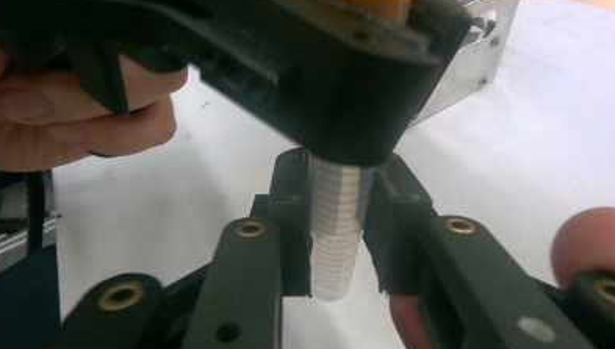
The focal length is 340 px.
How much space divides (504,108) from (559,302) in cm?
22.0

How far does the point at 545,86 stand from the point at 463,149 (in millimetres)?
96

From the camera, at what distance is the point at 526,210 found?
186 mm

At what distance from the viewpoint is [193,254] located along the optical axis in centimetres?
19.7

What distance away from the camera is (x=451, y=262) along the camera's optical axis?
6.2 centimetres

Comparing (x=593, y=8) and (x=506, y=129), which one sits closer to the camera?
(x=506, y=129)

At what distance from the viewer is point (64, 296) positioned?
7.46 inches

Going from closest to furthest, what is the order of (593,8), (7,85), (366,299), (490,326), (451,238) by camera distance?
1. (490,326)
2. (451,238)
3. (7,85)
4. (366,299)
5. (593,8)

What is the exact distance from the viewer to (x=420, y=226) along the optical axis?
0.251ft

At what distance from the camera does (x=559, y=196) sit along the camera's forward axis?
7.46 inches

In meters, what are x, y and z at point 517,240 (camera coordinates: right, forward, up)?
(0.110, 0.175, -0.034)

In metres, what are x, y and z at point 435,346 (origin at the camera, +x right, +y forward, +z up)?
(0.025, 0.066, -0.034)

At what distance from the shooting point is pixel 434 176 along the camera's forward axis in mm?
211

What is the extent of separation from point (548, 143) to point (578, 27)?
16.5 cm

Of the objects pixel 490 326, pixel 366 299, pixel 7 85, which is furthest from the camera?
pixel 366 299

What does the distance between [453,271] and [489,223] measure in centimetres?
14.4

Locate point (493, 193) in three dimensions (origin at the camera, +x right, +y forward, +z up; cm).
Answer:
(10.9, 19.7, -1.1)

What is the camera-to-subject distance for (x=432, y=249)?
70mm

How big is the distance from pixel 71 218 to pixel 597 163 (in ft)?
1.105

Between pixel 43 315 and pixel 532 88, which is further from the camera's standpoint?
pixel 532 88

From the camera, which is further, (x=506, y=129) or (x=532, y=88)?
(x=532, y=88)

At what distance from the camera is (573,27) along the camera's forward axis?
0.993 ft

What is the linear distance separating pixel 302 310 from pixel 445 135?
0.152m
